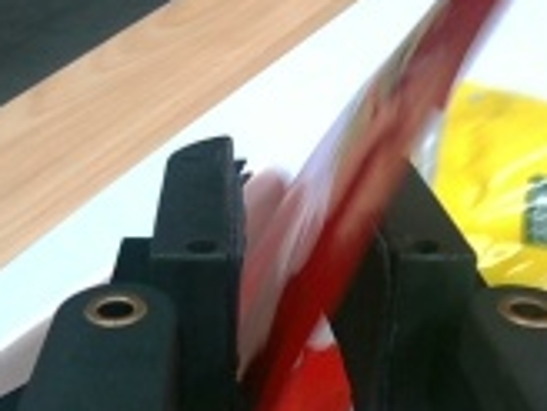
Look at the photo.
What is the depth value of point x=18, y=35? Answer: Estimated at 143.0 centimetres.
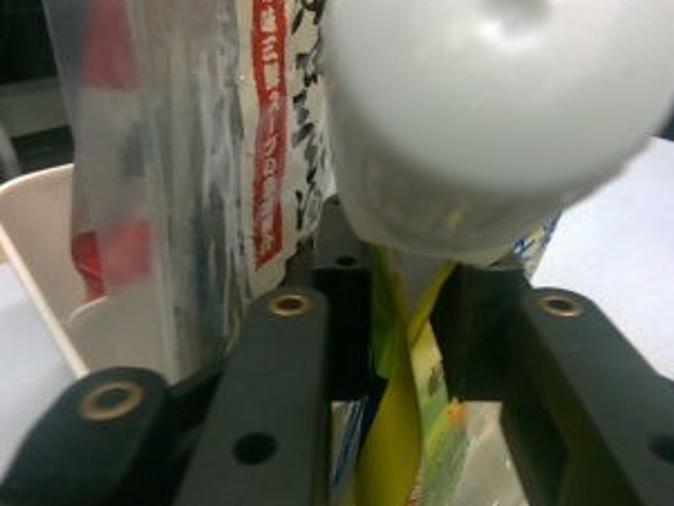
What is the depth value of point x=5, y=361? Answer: Estimated at 26.7 centimetres.
